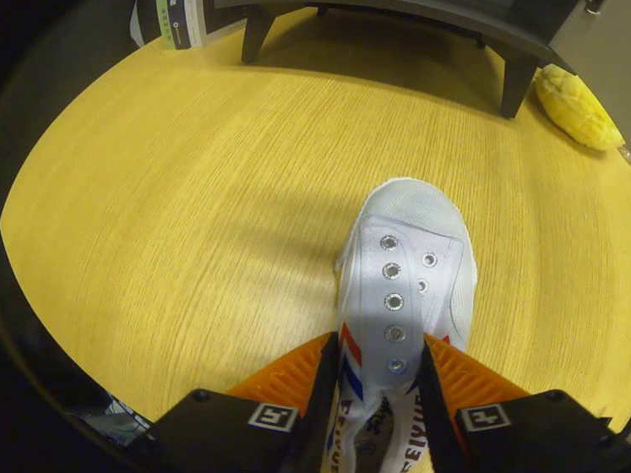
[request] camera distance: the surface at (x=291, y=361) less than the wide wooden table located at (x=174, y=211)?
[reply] Yep.
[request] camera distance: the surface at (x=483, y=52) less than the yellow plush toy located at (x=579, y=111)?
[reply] Nope.
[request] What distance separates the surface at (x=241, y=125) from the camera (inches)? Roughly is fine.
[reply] Approx. 9 inches.
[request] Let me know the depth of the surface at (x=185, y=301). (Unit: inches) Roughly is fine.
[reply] Approx. 7 inches.
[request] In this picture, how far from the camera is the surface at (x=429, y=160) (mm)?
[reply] Approx. 215 millimeters.
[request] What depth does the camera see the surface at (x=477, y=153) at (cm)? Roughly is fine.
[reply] Approx. 22 centimeters.
